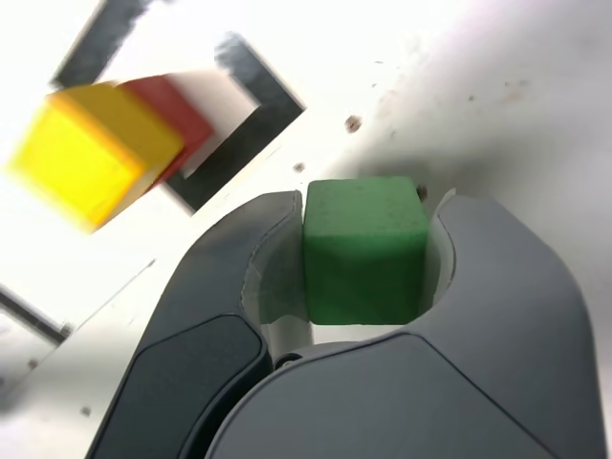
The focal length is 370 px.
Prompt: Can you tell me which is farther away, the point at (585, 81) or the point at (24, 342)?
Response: Seen from the camera, of the point at (585, 81) and the point at (24, 342) the further one is the point at (24, 342).

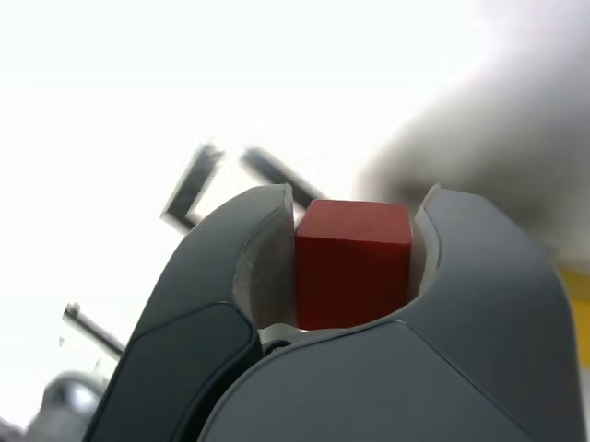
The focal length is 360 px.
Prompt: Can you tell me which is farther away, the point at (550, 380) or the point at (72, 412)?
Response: Seen from the camera, of the point at (550, 380) and the point at (72, 412) the further one is the point at (72, 412).

